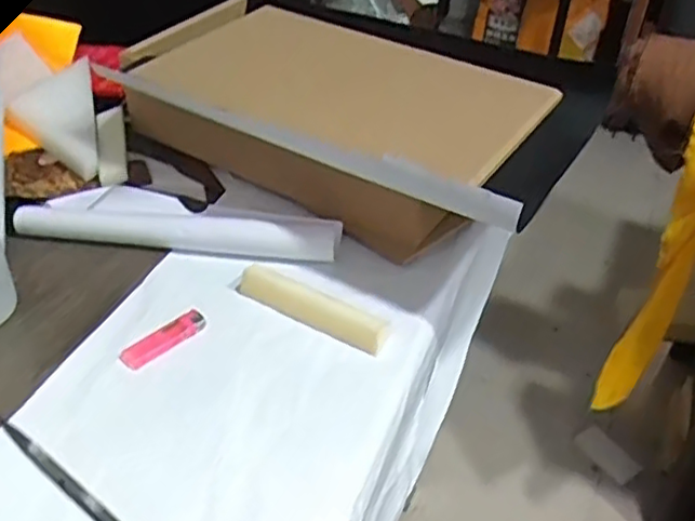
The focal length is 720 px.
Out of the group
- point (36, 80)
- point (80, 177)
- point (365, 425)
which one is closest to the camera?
point (365, 425)

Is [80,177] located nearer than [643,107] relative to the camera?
Yes

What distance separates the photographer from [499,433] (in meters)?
1.437

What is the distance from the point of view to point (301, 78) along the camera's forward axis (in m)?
0.866

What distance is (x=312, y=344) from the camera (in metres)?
0.644

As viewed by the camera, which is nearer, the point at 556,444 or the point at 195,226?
the point at 195,226

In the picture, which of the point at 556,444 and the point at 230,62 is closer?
the point at 230,62

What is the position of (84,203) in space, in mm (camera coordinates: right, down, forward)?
(-270, -58, 741)

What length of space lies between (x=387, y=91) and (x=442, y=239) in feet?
0.696

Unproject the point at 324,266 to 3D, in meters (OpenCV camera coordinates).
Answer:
(-0.023, 0.006, 0.718)

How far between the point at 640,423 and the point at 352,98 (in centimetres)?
96.3

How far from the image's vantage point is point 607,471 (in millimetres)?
1407

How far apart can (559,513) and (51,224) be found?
3.450 feet

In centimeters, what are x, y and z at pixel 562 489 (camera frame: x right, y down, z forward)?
(41.3, 43.9, 137.8)

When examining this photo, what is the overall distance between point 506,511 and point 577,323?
1.740 feet

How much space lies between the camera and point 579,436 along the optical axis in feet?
4.759

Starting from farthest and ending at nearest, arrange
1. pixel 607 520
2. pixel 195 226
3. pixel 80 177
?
1. pixel 607 520
2. pixel 80 177
3. pixel 195 226

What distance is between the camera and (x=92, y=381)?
1.940ft

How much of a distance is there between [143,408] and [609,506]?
106.3 centimetres

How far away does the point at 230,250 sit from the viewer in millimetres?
717

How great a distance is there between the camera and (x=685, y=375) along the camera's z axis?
144.8 cm

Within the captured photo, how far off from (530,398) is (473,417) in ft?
0.524

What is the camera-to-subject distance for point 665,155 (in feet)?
3.426
